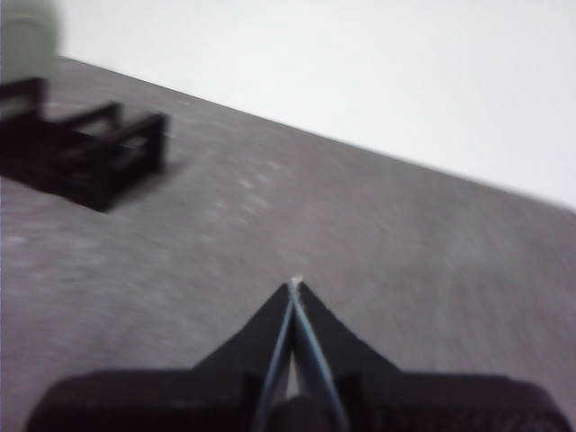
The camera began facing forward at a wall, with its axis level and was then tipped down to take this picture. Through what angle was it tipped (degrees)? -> 32
